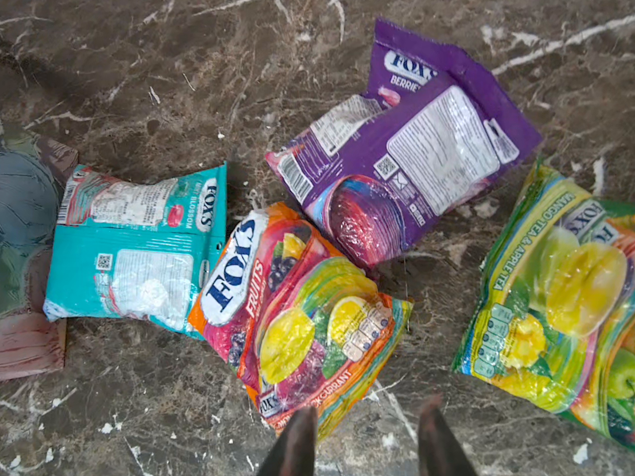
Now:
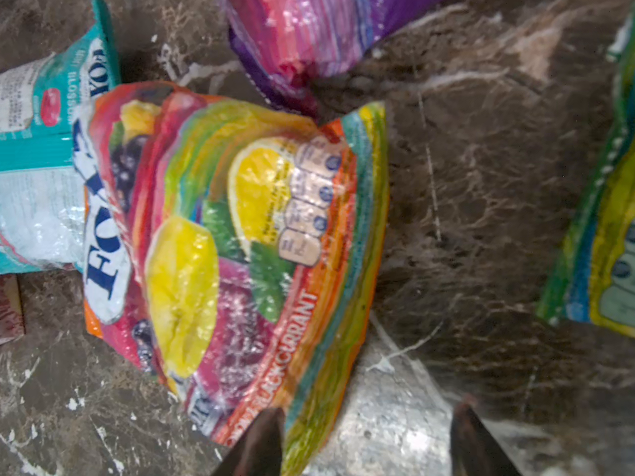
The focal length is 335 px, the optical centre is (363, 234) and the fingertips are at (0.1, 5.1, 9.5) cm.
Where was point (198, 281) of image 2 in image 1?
[299, 343]
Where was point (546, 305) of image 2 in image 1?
[453, 366]
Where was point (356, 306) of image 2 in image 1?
[366, 381]
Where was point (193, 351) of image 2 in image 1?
[280, 374]
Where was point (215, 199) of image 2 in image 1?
[323, 312]
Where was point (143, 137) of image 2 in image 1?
[294, 259]
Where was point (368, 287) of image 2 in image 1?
[375, 372]
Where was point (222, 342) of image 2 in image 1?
[298, 377]
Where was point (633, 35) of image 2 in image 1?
[487, 263]
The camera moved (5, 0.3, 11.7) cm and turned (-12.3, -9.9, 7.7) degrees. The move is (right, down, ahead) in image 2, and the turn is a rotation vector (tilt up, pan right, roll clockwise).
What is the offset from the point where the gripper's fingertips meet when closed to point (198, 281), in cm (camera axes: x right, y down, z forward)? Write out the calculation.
Match in image 1: (299, 343)
Lens distortion: small
With the camera's turn undone = (299, 343) rotated by (12.3, 9.9, -7.7) degrees = (369, 270)
Disparity in x = 369 - 198 = 171 px
Pixels from centre = 369 - 363 = 6 px
Depth = (focal length × move right - pixels from centre × move ahead) / disparity = (335 × 5 - 6 × 11.7) / 171 = (1675 - 70.2) / 171 = 1604.8 / 171 = 9.4 cm
Right of the camera = (x - centre x) × depth / focal length = (198 - 363) × 9.4 / 335 = -4.6 cm
Down from the camera = (y - centre y) × depth / focal length = (281 - 234) × 9.4 / 335 = 1.3 cm
From the fingertips = (right, down, depth) - fingertips = (-4.6, 1.3, 9.4) - (0.1, 5.1, 9.5) = (-4.7, -3.8, -0.1) cm
Would the fingertips close on that exact spot? no
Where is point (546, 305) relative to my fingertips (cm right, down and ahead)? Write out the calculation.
Match in image 1: (453, 366)
Lens distortion: small, but non-square pixels can throw off triangulation
Estimated depth ≈ 8.7 cm
Right of the camera = (x - centre x) × depth / focal length = (546 - 363) × 8.7 / 335 = 4.8 cm
Down from the camera = (y - centre y) × depth / focal length = (305 - 234) × 8.7 / 335 = 1.8 cm
From the fingertips = (right, down, depth) - fingertips = (4.8, 1.8, 8.7) - (0.1, 5.1, 9.5) = (4.7, -3.3, -0.8) cm
Would the fingertips close on that exact spot? no
